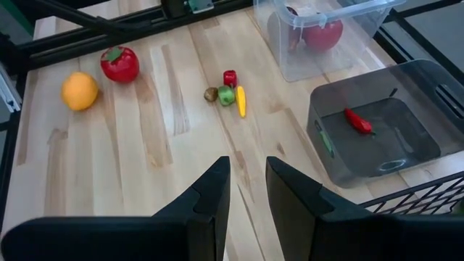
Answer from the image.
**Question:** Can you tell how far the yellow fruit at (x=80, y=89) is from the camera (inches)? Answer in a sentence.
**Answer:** Looking through the camera, the yellow fruit at (x=80, y=89) is about 16.7 in away.

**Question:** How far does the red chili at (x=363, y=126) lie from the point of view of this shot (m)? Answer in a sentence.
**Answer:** In camera coordinates, the red chili at (x=363, y=126) has a depth of 0.368 m.

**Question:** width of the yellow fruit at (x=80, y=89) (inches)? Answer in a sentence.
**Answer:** The width across the yellow fruit at (x=80, y=89) works out to 2.5 in.

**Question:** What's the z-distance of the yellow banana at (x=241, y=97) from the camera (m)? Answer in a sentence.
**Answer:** Along the camera's viewing axis, the yellow banana at (x=241, y=97) is 0.418 m out.

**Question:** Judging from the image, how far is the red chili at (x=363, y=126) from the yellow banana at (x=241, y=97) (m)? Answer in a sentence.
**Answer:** The direct distance between the red chili at (x=363, y=126) and the yellow banana at (x=241, y=97) works out to 0.203 m.

